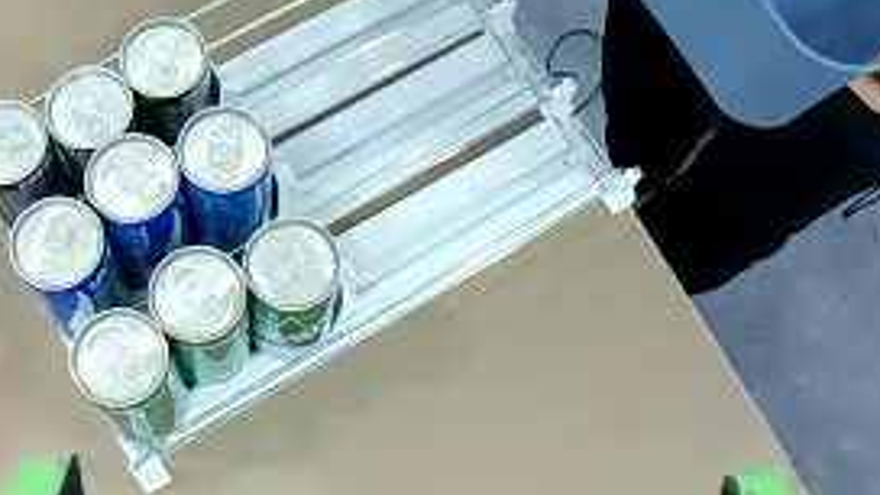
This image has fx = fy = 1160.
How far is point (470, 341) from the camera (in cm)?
74.5
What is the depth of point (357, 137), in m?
0.79
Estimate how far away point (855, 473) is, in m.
1.68
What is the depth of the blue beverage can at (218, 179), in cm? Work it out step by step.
Actual span ≈ 4.9 cm
Endpoints: (182, 179), (273, 179)
Apparent span = 273 - 182 = 91 px
Distance = focal length · actual span / apparent span = 1160 · 4.9 / 91 = 62.5 cm
